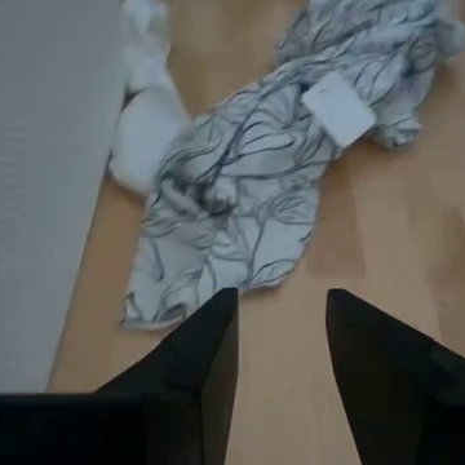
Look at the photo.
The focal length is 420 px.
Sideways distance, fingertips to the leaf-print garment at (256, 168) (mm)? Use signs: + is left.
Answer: 4
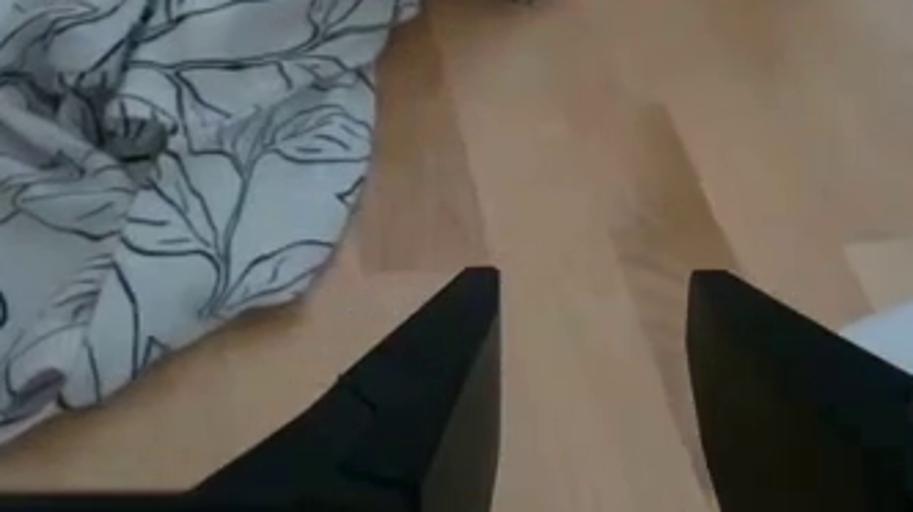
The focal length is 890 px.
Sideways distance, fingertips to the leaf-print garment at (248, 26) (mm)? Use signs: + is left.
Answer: 96
